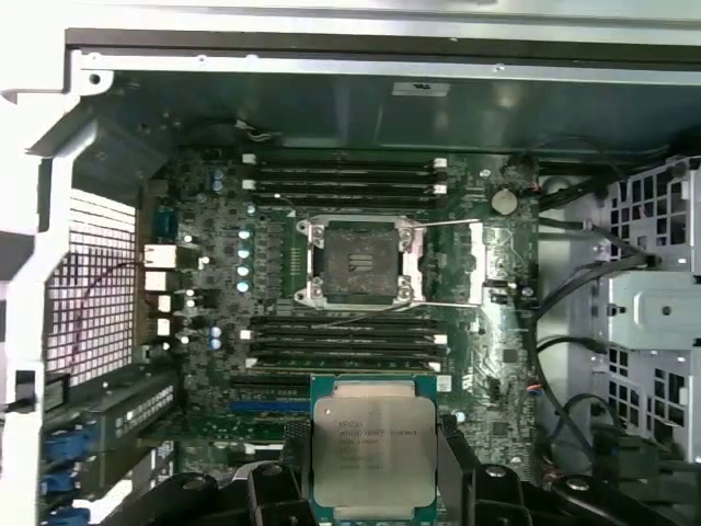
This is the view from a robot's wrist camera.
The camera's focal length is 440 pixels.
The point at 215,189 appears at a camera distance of 0.342 m.
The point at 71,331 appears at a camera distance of 0.239 m.
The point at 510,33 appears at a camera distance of 0.200 m.
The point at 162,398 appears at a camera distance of 0.315 m.
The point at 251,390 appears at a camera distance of 0.344 m.
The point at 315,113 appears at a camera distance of 0.272 m.
